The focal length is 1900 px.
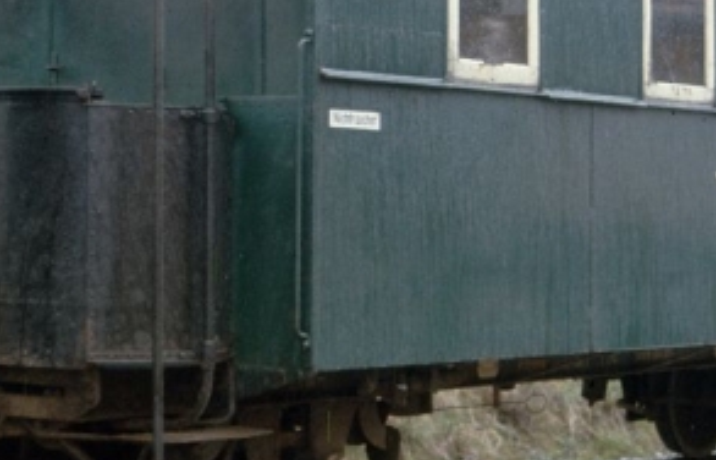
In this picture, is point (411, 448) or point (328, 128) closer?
point (328, 128)

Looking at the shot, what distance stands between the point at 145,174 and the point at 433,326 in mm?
1587

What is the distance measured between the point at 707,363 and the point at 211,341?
3.94m

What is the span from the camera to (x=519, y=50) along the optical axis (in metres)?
9.02

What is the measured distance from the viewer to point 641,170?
985 cm

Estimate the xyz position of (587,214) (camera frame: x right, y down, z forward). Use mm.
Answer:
(1150, -79, 9476)

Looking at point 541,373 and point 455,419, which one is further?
point 455,419

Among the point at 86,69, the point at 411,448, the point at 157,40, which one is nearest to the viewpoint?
the point at 157,40

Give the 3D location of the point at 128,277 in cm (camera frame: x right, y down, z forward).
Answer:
(-93, 19, 776)

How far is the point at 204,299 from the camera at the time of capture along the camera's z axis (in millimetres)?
8035

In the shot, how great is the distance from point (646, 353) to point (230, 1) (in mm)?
3276

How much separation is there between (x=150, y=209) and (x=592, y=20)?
2.80 meters

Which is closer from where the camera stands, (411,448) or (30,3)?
(30,3)

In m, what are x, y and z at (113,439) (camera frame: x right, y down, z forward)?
(-1.00, 0.86, 7.90)

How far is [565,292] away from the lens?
935 cm

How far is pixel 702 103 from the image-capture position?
10333 mm

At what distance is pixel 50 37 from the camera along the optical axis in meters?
8.96

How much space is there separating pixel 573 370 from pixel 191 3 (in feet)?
9.45

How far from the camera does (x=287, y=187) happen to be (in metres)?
7.95

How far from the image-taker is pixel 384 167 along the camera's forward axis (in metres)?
8.21

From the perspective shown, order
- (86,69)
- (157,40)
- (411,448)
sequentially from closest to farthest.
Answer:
(157,40) < (86,69) < (411,448)

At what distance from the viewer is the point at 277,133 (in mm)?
7983

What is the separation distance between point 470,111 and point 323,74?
1.07 meters
